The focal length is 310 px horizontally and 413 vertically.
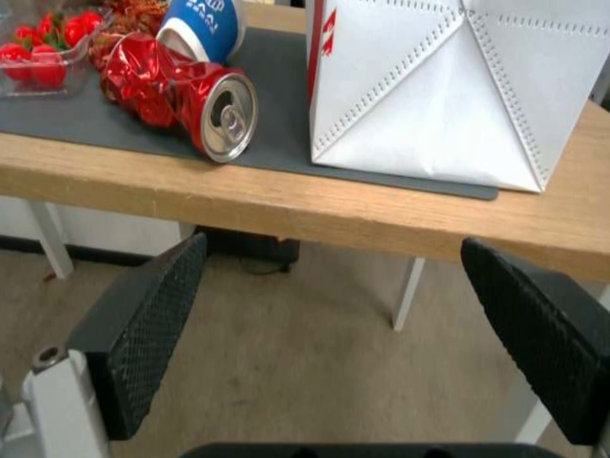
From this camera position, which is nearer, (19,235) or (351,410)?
(351,410)

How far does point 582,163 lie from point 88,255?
1356 millimetres

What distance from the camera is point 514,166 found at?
0.247 metres

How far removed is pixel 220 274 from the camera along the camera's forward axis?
1.141 metres

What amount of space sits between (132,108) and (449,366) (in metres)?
1.062

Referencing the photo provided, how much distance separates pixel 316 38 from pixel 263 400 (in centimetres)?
80.2

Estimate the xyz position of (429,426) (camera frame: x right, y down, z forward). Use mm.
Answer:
(357, 425, 880)

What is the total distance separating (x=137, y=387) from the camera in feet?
0.248

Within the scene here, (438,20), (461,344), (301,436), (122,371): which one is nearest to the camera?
(122,371)

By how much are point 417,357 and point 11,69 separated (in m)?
1.066

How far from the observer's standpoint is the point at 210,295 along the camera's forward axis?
107.6 centimetres

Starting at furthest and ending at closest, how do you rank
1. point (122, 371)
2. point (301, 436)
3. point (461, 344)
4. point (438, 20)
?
point (461, 344) → point (301, 436) → point (438, 20) → point (122, 371)

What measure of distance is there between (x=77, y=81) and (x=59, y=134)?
75 mm

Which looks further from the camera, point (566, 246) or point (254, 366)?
point (254, 366)

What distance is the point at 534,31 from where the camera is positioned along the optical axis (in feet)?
0.674

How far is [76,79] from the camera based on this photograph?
1.006ft

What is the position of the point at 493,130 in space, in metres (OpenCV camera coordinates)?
(0.145, -0.057, 0.237)

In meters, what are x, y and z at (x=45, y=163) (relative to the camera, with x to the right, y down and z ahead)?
(-0.195, -0.037, 0.232)

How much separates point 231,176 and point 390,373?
884 mm

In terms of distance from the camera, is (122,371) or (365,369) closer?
(122,371)

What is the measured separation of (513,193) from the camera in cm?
25.6

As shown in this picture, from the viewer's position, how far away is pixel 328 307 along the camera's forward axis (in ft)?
3.611

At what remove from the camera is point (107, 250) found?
43.98 inches
